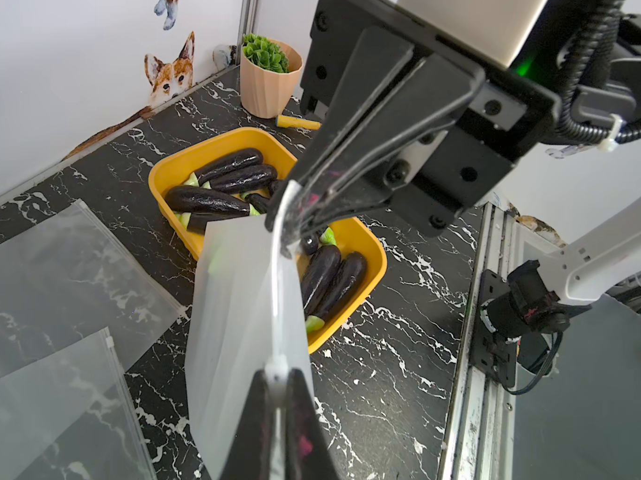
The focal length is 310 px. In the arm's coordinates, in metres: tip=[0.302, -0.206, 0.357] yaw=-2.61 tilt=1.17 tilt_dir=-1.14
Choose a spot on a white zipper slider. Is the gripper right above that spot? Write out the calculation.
White zipper slider: at (277, 370)
Spot straight below the gripper: (210, 457)
Gap right in the image ~ -0.005 m (measured in the arm's xy plane; from this camera angle, the point appears right of the landing spot)
Gap up in the image ~ -0.001 m
Image right, in the arm's axes = (cos(yaw), sin(yaw)) = (cos(-2.61), sin(-2.61)) = (-0.862, -0.507)
Image up, in the arm's axes = (-sin(yaw), cos(yaw)) = (0.507, -0.862)
Move = gap right * image right + gap up * image up = -0.005 * (-0.862, -0.507) + (-0.001) * (0.507, -0.862) = (0.004, 0.003) m
Goal = tip + move = (0.302, -0.206) + (0.004, 0.003) = (0.306, -0.203) m
Length of the move = sqrt(0.004**2 + 0.003**2) = 0.005 m
Lined up (within 0.02 m)? 0.005 < 0.02, so yes
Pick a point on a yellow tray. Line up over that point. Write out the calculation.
Yellow tray: at (374, 271)
Spot straight below the gripper: (210, 457)
Gap right in the image ~ 0.222 m
Gap up in the image ~ 0.219 m
Image right, in the arm's axes = (cos(yaw), sin(yaw)) = (cos(-2.61), sin(-2.61)) = (-0.862, -0.507)
Image up, in the arm's axes = (-sin(yaw), cos(yaw)) = (0.507, -0.862)
Move = gap right * image right + gap up * image up = 0.222 * (-0.862, -0.507) + 0.219 * (0.507, -0.862) = (-0.080, -0.301) m
Goal = tip + move = (0.302, -0.206) + (-0.080, -0.301) = (0.222, -0.507) m
Length of the move = sqrt((-0.080)**2 + (-0.301)**2) = 0.311 m
Lined up already (within 0.02 m)? 0.311 >= 0.02, so no
